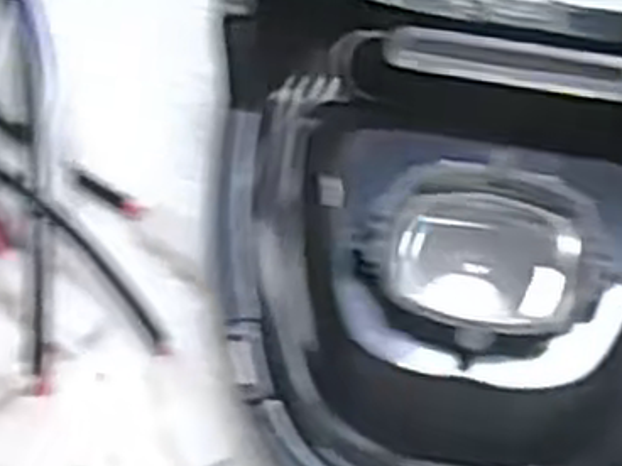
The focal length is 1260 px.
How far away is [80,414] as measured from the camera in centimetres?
31.4

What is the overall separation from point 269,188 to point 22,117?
0.07 m

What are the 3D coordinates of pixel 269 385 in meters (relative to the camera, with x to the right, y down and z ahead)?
(-0.009, 0.034, 0.279)

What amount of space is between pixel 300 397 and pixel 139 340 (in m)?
0.06

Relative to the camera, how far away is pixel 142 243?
1.063 ft

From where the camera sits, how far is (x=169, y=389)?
1.035ft

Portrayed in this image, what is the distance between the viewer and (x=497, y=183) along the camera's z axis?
276 mm

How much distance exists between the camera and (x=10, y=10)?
0.32 metres

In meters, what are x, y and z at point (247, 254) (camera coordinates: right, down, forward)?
(-0.014, 0.005, 0.288)

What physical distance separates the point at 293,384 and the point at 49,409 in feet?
0.22

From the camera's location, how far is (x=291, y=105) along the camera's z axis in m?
0.29

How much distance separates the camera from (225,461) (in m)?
0.31

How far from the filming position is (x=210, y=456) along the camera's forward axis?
1.021 ft

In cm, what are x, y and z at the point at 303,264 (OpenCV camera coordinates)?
(-0.2, 0.7, 29.7)

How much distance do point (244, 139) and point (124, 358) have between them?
6.7 centimetres

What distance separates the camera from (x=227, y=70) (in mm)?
288

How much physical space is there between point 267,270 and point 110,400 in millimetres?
58

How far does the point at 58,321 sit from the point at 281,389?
6.5 cm
